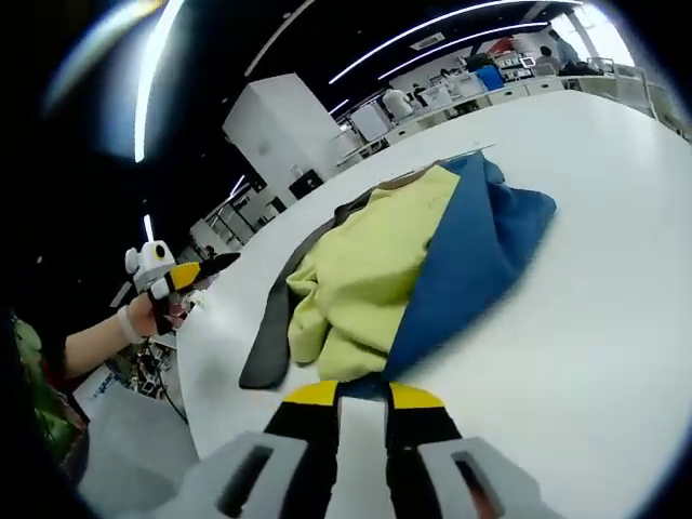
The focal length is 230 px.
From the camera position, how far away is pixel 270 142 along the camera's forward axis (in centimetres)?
252.6

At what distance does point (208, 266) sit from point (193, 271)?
99 millimetres

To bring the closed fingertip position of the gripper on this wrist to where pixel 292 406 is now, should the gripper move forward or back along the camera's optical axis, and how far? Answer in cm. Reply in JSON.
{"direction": "back", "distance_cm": 4.8}

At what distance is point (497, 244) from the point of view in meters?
0.118

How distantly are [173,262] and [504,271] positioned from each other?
42.3 centimetres

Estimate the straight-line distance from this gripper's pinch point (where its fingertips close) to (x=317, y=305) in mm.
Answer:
72

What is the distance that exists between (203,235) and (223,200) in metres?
1.055

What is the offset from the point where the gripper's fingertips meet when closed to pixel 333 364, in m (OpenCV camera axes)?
(-0.028, 0.002, 0.013)

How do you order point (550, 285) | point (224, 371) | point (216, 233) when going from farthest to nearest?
point (216, 233), point (224, 371), point (550, 285)

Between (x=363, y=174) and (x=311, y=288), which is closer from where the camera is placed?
(x=311, y=288)

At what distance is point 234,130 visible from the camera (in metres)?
2.538

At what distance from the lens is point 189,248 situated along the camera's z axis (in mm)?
4778

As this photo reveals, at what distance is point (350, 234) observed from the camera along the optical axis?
31.2 centimetres

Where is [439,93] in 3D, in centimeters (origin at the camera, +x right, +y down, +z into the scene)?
(75.0, -171.9, 152.7)

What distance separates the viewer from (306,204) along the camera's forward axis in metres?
0.977

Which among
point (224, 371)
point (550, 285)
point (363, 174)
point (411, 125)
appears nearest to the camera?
point (550, 285)

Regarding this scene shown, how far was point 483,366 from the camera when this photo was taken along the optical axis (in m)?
0.095

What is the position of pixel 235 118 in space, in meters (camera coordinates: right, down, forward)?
(-1.825, -2.328, 2.376)

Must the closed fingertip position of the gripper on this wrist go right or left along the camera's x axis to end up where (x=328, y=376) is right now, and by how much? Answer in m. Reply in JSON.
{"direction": "left", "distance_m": 0.032}

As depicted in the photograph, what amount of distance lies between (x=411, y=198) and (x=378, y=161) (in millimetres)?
551

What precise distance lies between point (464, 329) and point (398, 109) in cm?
445.7

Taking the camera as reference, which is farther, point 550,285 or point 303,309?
point 303,309

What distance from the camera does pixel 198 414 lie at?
0.730 feet

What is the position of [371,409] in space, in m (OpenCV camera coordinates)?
(0.007, 0.075, 0.114)

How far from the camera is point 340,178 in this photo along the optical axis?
3.167 ft

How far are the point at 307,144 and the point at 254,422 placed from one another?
3033mm

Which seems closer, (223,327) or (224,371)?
(224,371)
